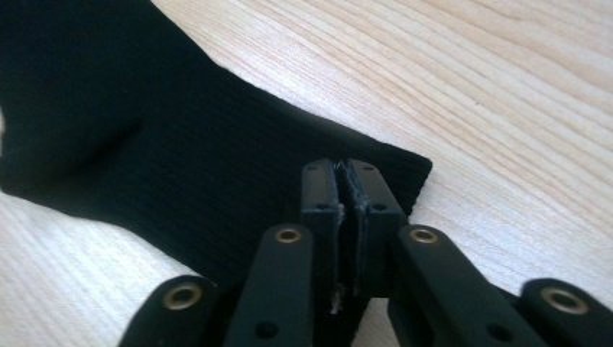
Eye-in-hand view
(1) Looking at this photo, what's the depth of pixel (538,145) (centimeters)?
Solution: The depth is 13 centimeters.
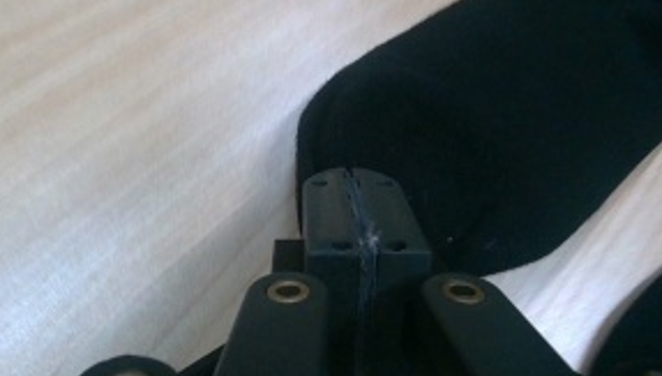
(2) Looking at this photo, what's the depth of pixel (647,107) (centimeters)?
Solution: The depth is 17 centimeters.
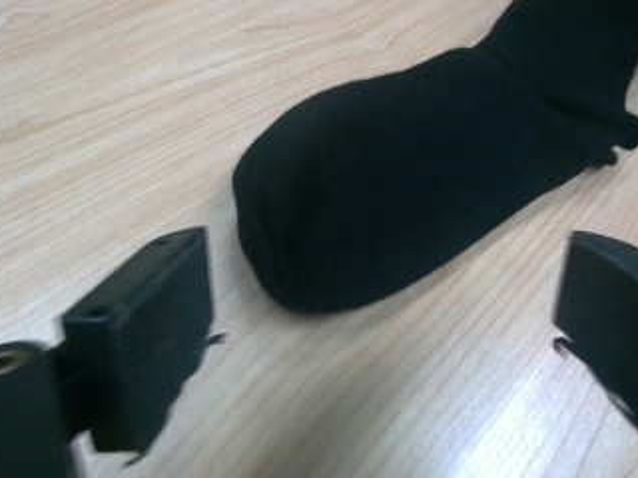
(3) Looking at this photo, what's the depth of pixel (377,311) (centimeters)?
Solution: The depth is 15 centimeters.
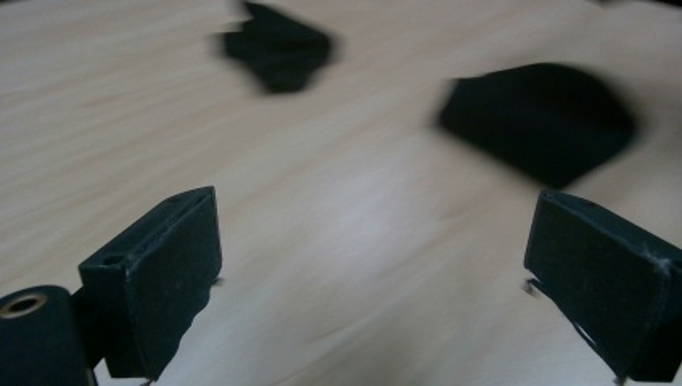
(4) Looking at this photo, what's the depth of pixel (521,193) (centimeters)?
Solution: The depth is 19 centimeters.
